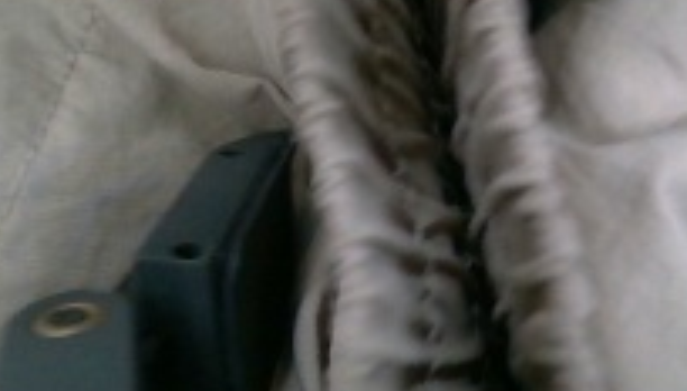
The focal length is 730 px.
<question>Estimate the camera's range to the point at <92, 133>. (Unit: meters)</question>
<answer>0.112m</answer>
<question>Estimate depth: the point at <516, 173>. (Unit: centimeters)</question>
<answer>7.4cm</answer>
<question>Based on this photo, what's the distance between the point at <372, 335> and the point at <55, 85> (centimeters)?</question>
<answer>6.8cm</answer>
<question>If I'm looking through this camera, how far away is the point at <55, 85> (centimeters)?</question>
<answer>11.4cm</answer>
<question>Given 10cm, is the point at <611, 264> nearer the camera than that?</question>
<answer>yes</answer>
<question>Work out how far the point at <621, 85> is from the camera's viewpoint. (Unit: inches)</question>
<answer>3.0in</answer>
